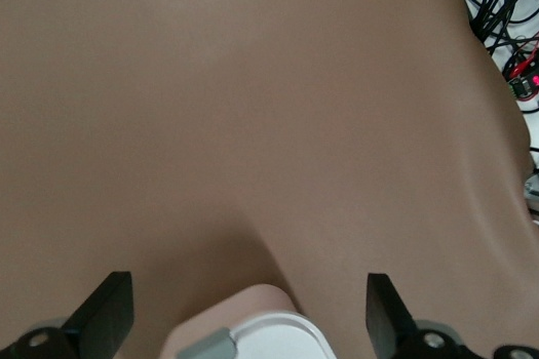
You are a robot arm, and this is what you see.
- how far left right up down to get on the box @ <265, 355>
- Right: 0.0 centimeters, down: 19.1 centimeters
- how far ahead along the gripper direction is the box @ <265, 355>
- 25.0 centimeters
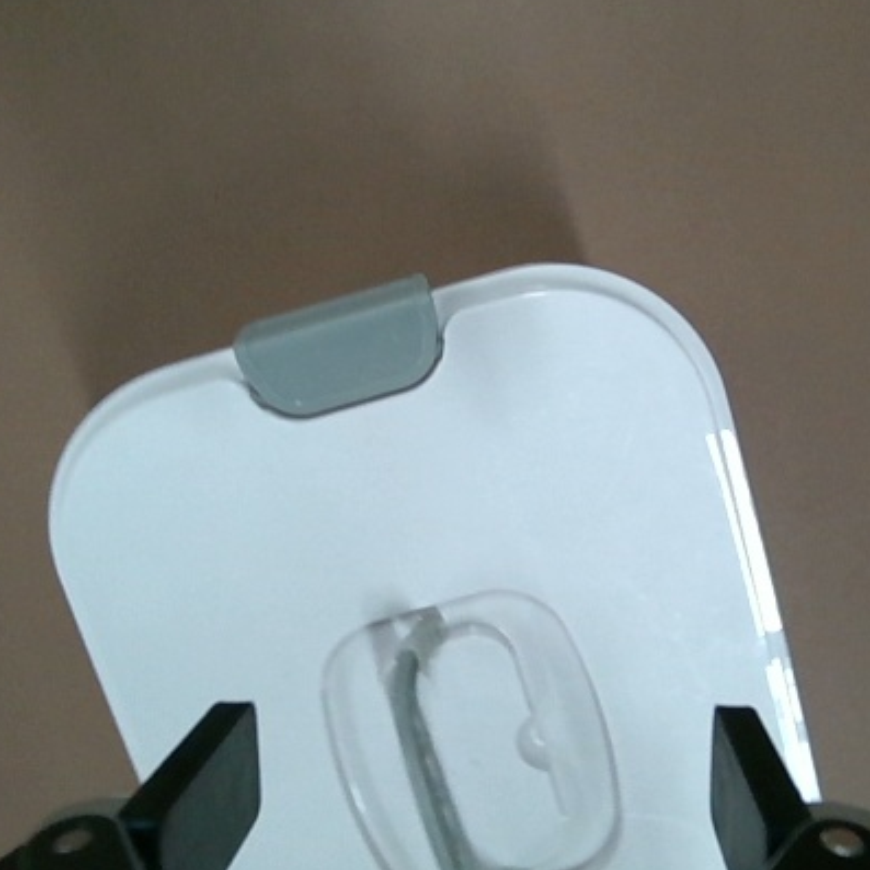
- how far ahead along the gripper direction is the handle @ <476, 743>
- 13.9 centimeters
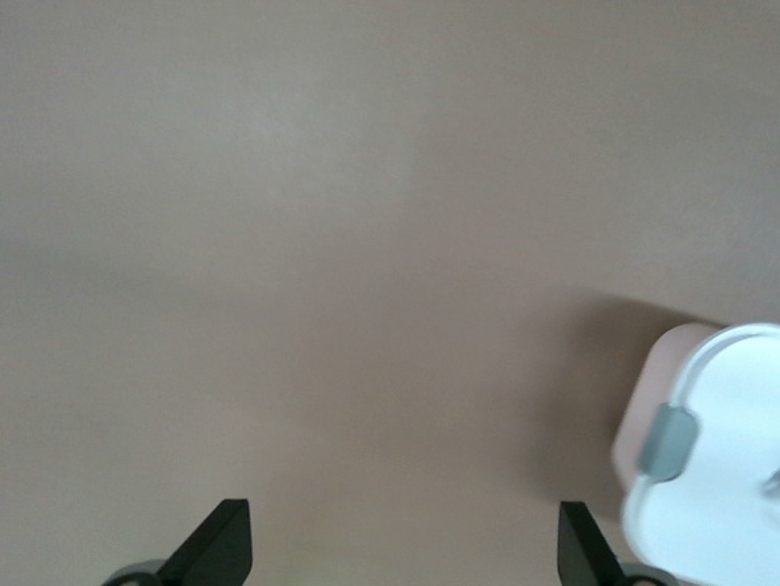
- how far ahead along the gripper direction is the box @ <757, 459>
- 27.3 centimeters
